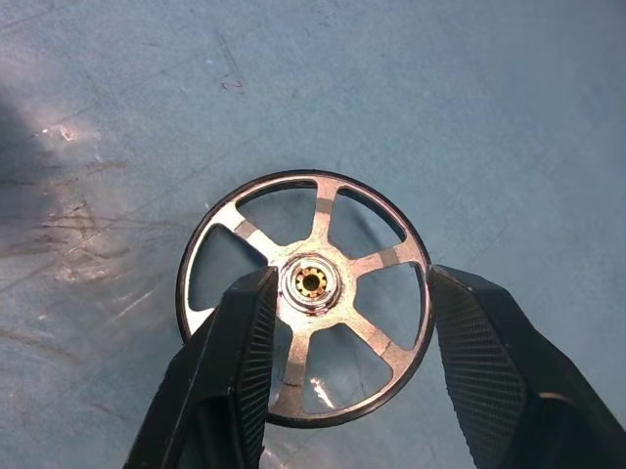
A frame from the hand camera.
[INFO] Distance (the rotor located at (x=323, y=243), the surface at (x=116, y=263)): 7.2 cm.
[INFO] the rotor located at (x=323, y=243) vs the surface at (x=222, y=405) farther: The rotor located at (x=323, y=243).
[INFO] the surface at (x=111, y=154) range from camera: 13.9 cm.
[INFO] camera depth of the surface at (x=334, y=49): 18.8 cm.
